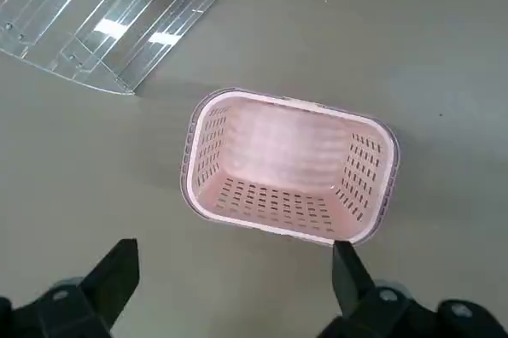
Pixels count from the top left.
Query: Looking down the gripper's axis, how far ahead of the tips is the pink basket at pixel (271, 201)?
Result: 42.0 cm forward.
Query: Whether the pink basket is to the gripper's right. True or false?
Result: true
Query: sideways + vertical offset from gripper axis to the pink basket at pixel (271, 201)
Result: 2.9 cm right; 11.6 cm down.
